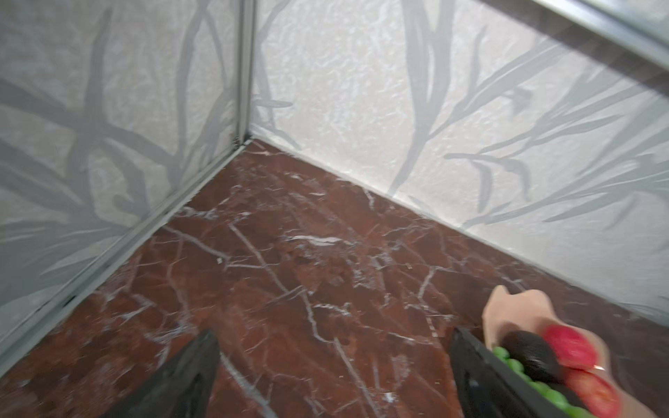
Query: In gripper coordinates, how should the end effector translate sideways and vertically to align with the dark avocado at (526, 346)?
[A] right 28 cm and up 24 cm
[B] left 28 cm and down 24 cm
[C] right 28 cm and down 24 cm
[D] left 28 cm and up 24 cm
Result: C
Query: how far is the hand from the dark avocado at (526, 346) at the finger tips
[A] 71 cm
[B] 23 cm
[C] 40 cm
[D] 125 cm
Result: C
